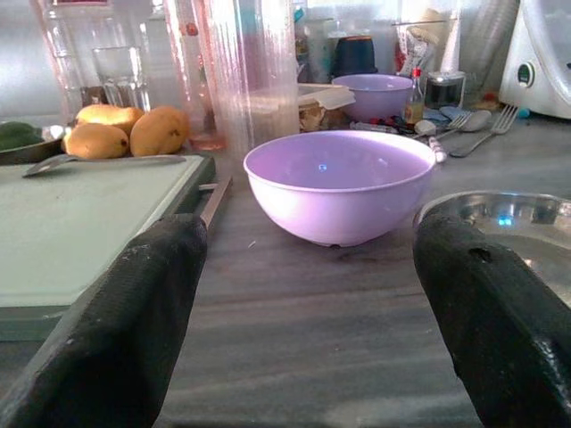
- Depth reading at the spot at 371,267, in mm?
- 243 mm
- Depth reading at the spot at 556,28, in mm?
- 475 mm
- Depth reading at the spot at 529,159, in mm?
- 398 mm
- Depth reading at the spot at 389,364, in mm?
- 175 mm
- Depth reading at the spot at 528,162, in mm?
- 390 mm
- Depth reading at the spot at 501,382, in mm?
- 64 mm
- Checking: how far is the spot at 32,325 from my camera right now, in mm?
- 199 mm
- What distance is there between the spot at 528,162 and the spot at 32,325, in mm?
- 463 mm
